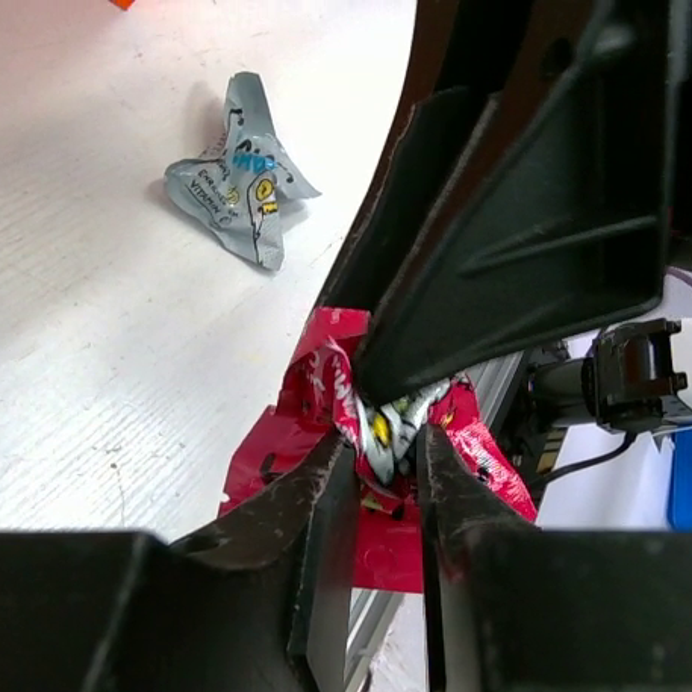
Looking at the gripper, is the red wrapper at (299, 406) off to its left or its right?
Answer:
left
